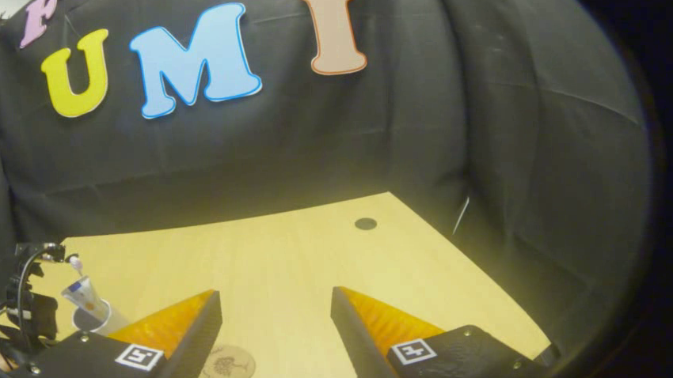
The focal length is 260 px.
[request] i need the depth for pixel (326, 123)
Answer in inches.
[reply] 25.3
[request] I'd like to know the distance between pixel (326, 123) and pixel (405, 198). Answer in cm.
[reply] 34.0
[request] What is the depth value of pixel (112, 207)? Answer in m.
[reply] 0.603
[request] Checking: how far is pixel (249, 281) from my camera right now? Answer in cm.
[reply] 45.3
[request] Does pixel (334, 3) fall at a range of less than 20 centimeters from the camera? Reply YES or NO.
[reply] NO.
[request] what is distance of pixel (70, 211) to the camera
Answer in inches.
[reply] 21.6
